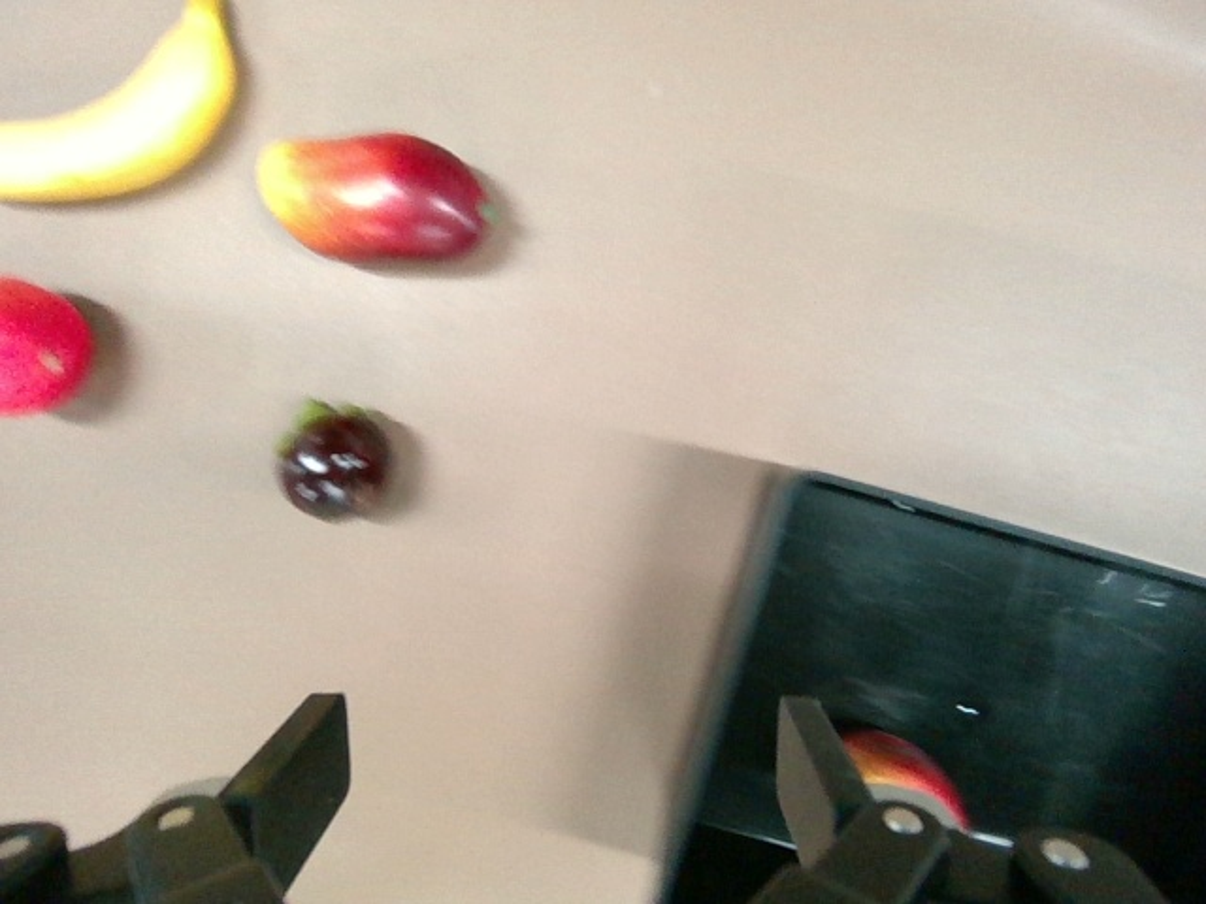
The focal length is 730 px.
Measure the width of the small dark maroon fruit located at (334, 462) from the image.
About 5.7cm.
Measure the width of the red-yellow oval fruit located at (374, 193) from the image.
About 6.1cm.
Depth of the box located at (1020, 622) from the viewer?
About 41.1cm.
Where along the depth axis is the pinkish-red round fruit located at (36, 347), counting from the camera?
About 38.4cm.
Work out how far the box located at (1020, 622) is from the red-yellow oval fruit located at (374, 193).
About 41.7cm.
